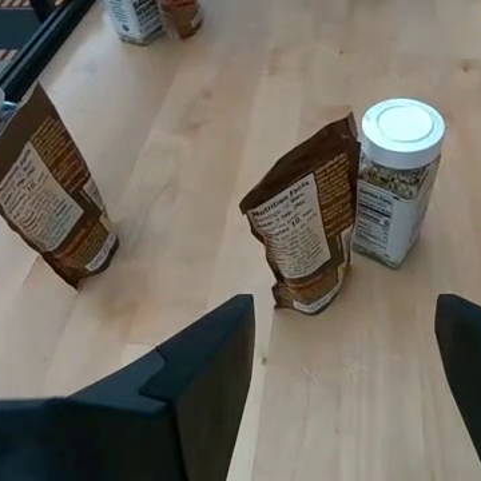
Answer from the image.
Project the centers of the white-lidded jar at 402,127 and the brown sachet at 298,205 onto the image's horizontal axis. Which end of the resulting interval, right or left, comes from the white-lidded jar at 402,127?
right

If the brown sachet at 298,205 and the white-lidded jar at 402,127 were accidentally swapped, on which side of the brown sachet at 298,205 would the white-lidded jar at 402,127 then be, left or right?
left

